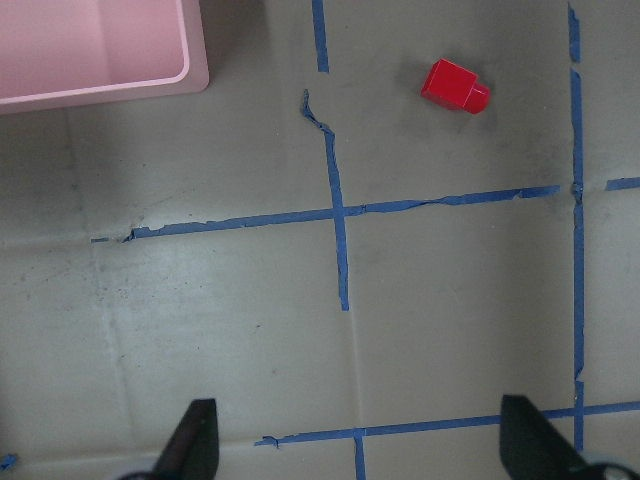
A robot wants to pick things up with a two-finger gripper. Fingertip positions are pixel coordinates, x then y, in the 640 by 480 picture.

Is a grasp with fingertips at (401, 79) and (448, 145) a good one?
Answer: No

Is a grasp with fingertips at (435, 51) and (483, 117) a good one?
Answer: Yes

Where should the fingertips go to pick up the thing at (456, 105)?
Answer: [[441, 118], [467, 64]]

